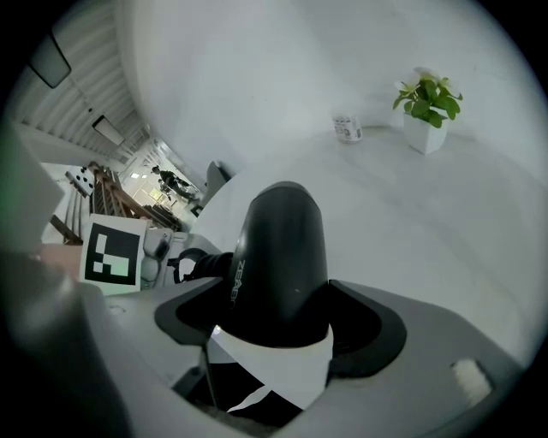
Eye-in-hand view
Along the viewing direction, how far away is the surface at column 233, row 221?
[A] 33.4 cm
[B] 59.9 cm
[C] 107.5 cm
[A]
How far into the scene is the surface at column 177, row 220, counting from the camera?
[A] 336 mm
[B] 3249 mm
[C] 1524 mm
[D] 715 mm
[B]
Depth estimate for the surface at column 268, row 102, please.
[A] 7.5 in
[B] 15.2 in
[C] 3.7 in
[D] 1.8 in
[B]
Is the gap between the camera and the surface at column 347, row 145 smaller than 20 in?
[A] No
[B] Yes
[B]
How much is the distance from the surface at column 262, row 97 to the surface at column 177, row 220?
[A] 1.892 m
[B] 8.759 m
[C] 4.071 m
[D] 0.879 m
[C]
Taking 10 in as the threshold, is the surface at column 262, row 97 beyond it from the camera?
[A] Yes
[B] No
[A]
